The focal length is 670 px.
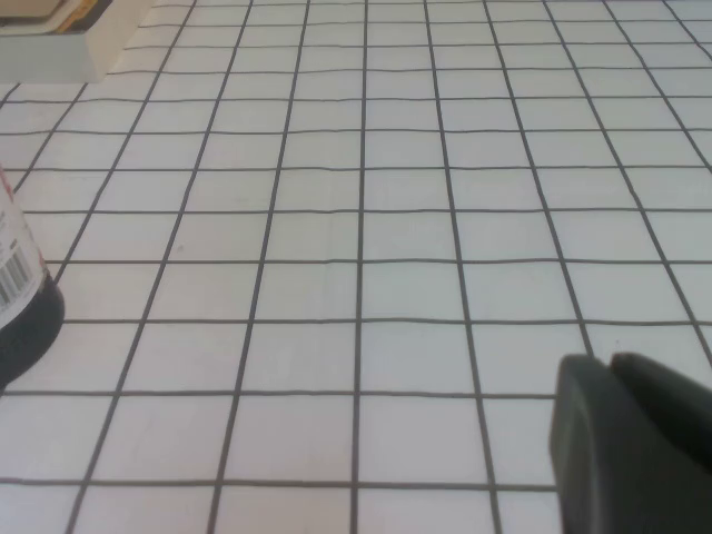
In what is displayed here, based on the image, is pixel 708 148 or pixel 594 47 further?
pixel 594 47

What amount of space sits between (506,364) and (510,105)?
21.6 cm

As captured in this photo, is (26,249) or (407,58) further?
(407,58)

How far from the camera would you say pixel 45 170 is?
39.0 cm

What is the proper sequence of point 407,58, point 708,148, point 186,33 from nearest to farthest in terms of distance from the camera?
1. point 708,148
2. point 407,58
3. point 186,33

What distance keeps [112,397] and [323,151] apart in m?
0.193

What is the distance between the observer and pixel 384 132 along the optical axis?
16.16 inches

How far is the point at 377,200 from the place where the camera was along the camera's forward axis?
36.0 centimetres

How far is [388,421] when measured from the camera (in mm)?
257

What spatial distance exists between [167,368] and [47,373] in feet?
0.161

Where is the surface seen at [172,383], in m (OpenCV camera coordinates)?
(-0.070, 0.044, 0.273)

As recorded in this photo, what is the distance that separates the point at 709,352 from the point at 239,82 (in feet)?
1.088

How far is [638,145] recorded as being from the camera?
39.1 cm

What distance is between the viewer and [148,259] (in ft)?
1.082

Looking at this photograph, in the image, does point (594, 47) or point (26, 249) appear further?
point (594, 47)

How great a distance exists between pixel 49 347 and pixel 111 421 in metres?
0.053

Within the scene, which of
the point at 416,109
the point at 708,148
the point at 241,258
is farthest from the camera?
the point at 416,109

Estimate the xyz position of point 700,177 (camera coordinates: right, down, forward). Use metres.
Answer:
(0.190, -0.053, 0.366)

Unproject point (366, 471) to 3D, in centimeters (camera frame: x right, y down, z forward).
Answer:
(0.7, 7.1, 24.1)

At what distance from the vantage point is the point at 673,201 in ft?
1.153

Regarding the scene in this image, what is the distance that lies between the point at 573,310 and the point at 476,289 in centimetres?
4.3

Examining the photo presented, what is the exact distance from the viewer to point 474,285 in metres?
0.310

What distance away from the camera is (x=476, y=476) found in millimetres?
239
